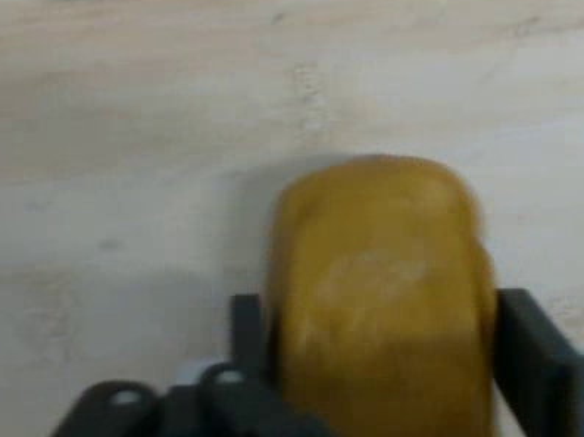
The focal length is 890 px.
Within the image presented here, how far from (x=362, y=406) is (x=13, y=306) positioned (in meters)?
0.083

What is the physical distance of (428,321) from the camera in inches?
6.84

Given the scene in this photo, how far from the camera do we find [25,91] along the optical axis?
0.204 metres

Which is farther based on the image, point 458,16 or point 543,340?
point 458,16

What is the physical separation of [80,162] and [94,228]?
16mm

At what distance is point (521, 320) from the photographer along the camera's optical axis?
0.168 meters

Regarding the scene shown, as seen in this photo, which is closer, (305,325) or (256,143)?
(305,325)

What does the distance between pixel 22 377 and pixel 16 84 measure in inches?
2.65

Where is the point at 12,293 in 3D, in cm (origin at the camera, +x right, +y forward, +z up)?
(-6.3, 19.8, -1.7)

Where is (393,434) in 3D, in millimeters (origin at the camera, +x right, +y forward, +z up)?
(19, 169, -41)

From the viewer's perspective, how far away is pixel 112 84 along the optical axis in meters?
0.206

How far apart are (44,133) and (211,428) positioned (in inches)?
3.69

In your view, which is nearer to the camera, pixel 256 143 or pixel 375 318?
pixel 375 318

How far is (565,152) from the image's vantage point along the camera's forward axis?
21.5 cm

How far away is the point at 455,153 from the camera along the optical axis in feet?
0.695

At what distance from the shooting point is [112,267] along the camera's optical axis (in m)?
0.201

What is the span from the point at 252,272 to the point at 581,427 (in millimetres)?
96

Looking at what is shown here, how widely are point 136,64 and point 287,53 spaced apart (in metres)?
0.036

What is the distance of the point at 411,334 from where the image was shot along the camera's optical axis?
0.566 ft

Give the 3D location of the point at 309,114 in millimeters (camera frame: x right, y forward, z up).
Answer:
(4, 209, 24)

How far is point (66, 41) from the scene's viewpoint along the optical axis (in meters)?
0.206
